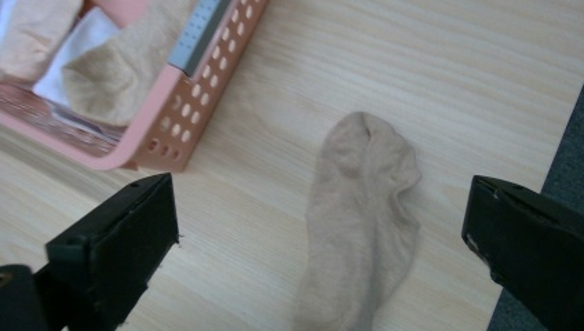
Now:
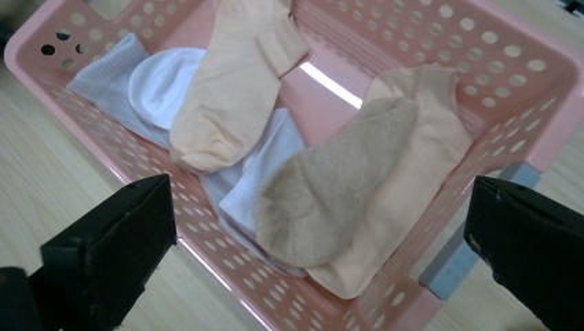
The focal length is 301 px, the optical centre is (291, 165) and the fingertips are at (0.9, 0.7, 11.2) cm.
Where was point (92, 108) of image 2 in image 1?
out of view
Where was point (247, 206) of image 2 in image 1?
[60, 86]
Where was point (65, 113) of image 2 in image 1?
out of view
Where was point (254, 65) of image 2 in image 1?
out of view
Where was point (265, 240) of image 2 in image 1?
[77, 106]
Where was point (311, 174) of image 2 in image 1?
[123, 49]
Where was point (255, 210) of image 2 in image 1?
[63, 83]
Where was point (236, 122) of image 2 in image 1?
[45, 24]
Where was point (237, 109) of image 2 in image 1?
[47, 16]
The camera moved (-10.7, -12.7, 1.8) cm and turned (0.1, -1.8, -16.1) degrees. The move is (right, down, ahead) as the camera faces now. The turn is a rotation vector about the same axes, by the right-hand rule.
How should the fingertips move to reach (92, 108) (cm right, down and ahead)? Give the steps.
Same point in image 1: out of view, so can't triangulate
Estimated depth ~ 23.2 cm
Right of the camera ~ -15.5 cm
Down from the camera ~ -4.4 cm
Offset = (right, down, depth) - fingertips = (-15.5, -4.4, 23.2) - (0.9, 0.7, 11.2) = (-16.4, -5.1, 12.0) cm
Between the fingers? no
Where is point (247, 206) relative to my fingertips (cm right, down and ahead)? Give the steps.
Same point in image 1: (60, 86)
Lens distortion: small
Without the rotation = (60, 86) rotated by (-0.1, 1.8, 16.1) degrees = (105, 30)
Disparity in y = 30 - 206 = -176 px
Pixels from centre = 30 - 165 = -135 px
Depth = (focal length * move down - pixels from centre * move ahead) / disparity = (301 * (-12.7) - (-135) * 1.8) / (-176) = (-3822.7 - (-243)) / (-176) = -3579.7 / (-176) = 20.3 cm
Right of the camera = (x - centre x) * depth / focal length = (247 - 291) * 20.3 / 301 = -3.0 cm
Down from the camera = (y - centre y) * depth / focal length = (206 - 165) * 20.3 / 301 = 2.8 cm
Offset = (right, down, depth) - fingertips = (-3.0, 2.8, 20.3) - (0.9, 0.7, 11.2) = (-3.9, 2.1, 9.1) cm
Between the fingers? no
